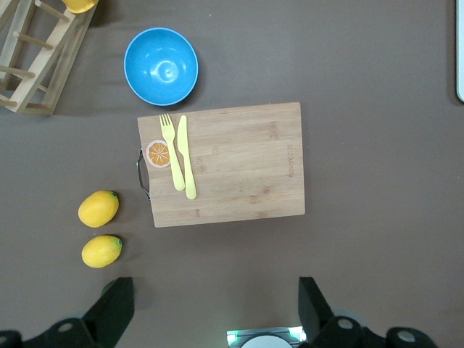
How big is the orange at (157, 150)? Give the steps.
True size ≈ 5.5 cm
Edge pixels: (157, 140), (157, 167)
Size in the image = 167 − 140 = 27 px
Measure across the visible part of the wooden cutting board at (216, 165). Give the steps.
True size ≈ 32.1 cm
Edge pixels: (148, 171), (302, 158)
Size in the image = √((302 − 148)² + (171 − 158)²) = 155 px
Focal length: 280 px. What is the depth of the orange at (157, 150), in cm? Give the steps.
Depth = focal length × true size / size in the image = 280 × 5.5 / 27 = 57.0 cm
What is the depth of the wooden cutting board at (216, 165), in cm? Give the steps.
Depth = focal length × true size / size in the image = 280 × 32.1 / 155 = 58.0 cm
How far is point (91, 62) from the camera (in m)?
0.555
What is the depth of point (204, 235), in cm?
63.0
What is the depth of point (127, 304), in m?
0.143
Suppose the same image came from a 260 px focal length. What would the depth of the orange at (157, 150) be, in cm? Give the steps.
Depth = focal length × true size / size in the image = 260 × 5.5 / 27 = 53.0 cm
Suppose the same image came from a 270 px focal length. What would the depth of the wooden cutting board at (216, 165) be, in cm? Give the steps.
Depth = focal length × true size / size in the image = 270 × 32.1 / 155 = 55.9 cm
